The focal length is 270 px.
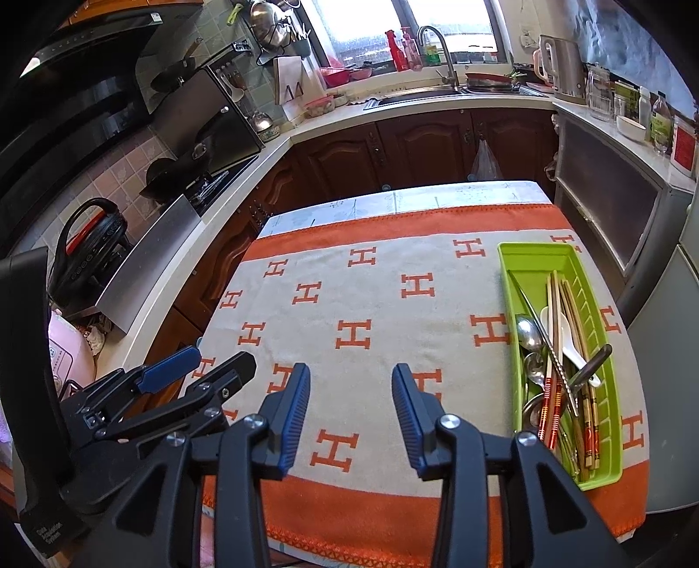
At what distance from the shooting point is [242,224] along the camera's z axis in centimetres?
68.5

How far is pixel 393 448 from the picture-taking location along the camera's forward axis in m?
0.242

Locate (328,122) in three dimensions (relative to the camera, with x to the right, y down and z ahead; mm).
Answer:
(-85, -698, 874)

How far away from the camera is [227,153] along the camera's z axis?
894 mm

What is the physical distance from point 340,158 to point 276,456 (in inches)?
43.32

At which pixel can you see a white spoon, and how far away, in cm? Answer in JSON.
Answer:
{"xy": [568, 337], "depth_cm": 23.1}

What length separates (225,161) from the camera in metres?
0.929

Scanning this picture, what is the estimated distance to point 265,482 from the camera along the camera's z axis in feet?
0.816

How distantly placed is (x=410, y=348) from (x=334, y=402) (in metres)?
0.111

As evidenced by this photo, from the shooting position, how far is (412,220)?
463 millimetres

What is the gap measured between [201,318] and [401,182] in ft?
2.966

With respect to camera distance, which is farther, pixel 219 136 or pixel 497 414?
pixel 219 136

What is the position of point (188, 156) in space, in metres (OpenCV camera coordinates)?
(-0.491, -0.439, 0.609)

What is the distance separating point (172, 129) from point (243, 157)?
37.9cm

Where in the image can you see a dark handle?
(592, 363)

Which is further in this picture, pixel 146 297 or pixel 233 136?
pixel 233 136

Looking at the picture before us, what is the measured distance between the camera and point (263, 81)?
0.834m

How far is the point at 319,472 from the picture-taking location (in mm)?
245

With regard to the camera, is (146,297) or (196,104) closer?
(146,297)

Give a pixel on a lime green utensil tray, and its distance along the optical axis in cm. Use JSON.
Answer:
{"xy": [516, 262], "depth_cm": 31.5}
